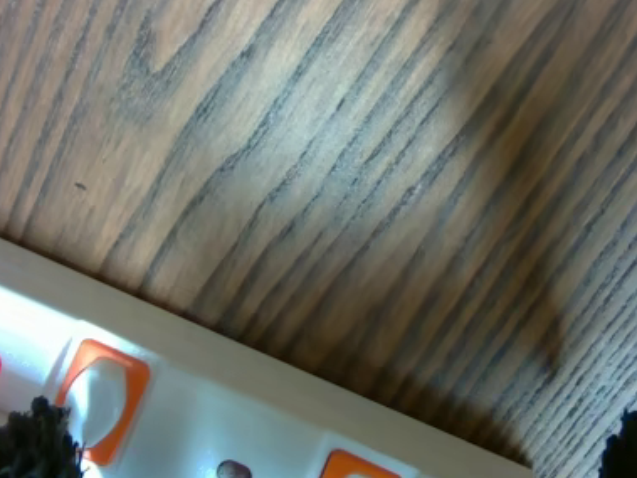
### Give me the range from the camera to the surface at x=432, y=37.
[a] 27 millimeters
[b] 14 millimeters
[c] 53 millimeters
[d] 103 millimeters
d

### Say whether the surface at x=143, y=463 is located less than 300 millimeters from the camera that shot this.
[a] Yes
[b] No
a

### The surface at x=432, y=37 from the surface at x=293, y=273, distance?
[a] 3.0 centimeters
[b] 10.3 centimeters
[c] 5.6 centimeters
c

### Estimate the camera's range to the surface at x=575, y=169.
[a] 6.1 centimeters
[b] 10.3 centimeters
b

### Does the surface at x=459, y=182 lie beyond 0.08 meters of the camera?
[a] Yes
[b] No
a

